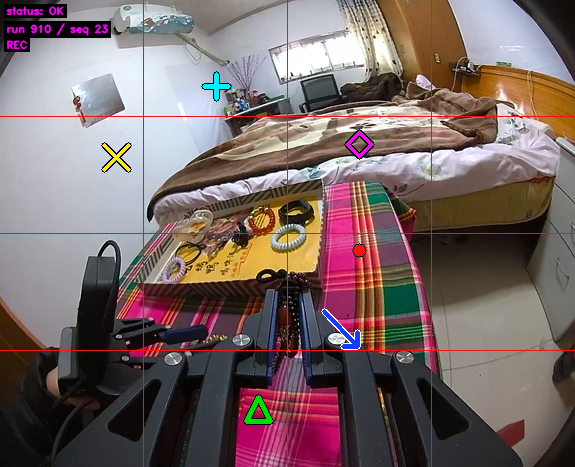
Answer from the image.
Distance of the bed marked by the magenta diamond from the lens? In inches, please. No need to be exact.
The depth is 29 inches.
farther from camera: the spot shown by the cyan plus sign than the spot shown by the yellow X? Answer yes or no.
Yes.
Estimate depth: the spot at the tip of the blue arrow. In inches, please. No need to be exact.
About 3 inches from the camera.
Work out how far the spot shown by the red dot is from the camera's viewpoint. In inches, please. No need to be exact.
It's roughly 11 inches from the lens.
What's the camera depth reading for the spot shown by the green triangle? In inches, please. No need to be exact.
About 6 inches.
